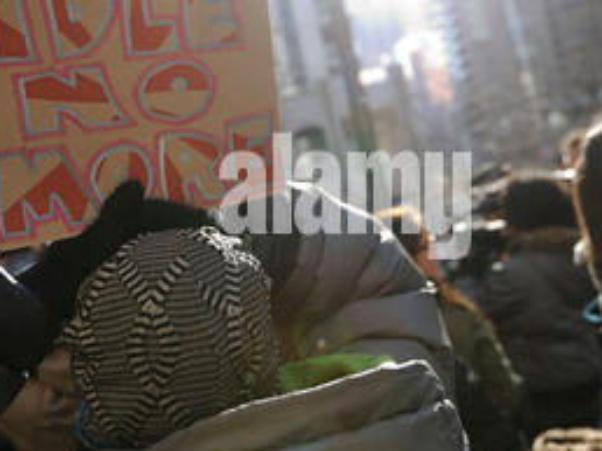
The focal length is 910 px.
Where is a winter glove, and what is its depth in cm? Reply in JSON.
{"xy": [101, 246], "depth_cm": 107.0}
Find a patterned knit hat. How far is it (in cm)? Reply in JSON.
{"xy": [171, 337], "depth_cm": 88.5}
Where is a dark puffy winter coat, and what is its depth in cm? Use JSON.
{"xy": [549, 330], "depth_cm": 246.2}
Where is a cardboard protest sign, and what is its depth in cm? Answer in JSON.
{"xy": [110, 89], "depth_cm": 121.8}
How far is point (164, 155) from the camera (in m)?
1.224
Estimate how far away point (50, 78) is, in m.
1.196
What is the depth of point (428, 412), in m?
0.863
